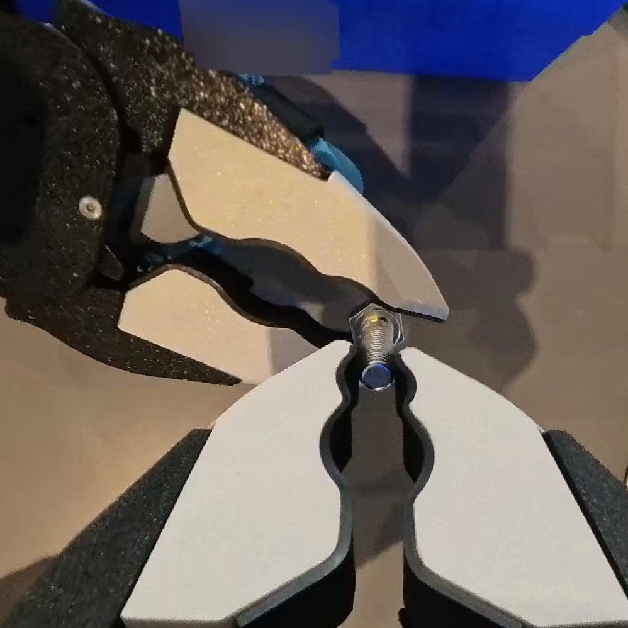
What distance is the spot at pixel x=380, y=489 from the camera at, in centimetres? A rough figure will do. approximately 25 centimetres
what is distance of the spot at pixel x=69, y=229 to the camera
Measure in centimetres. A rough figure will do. approximately 15 centimetres
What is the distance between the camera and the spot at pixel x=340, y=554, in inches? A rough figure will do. approximately 3 inches
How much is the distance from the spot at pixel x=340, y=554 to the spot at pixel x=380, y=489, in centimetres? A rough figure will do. approximately 20 centimetres
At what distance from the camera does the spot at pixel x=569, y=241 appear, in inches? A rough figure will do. approximately 10 inches
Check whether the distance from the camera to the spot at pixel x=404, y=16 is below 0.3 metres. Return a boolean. true
